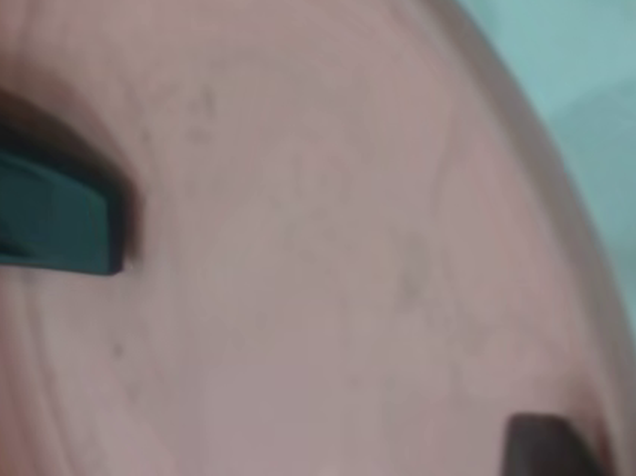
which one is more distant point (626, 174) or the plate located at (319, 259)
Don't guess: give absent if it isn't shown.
point (626, 174)
